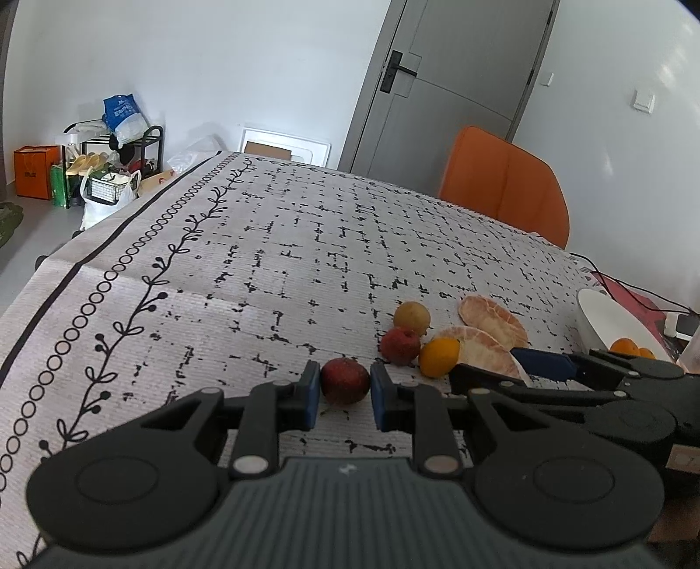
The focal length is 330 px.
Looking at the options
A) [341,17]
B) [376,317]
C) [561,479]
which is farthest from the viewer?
[341,17]

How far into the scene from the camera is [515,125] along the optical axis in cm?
148.0

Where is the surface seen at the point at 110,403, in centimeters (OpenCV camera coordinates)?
(-11.2, 5.3, 11.8)

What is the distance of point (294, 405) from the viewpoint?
95 mm

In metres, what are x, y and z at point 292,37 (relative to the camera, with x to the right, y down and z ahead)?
(-0.267, -1.245, 1.220)

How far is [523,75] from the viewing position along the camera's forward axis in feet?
4.31

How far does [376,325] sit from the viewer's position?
8.77 inches

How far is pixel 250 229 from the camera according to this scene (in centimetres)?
27.6

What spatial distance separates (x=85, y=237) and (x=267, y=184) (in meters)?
0.23

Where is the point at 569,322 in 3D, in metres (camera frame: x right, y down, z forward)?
(0.264, 0.036, 0.318)

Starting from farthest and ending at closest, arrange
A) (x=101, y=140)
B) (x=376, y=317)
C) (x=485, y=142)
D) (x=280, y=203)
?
(x=101, y=140), (x=485, y=142), (x=280, y=203), (x=376, y=317)

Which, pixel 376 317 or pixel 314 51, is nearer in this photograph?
pixel 376 317

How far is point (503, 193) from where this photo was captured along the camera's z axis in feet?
2.63

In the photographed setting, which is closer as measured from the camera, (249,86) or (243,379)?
(243,379)

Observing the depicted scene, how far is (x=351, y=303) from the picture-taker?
0.23 m

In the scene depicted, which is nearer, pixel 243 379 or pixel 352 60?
pixel 243 379

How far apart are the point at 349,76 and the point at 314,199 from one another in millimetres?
1381

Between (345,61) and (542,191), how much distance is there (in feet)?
3.76

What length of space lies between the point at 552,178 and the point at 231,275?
0.96m

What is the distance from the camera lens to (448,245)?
14.27 inches

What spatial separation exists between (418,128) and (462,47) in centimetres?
53.4

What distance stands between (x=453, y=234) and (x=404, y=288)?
0.18 metres

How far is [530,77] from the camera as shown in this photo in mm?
1309
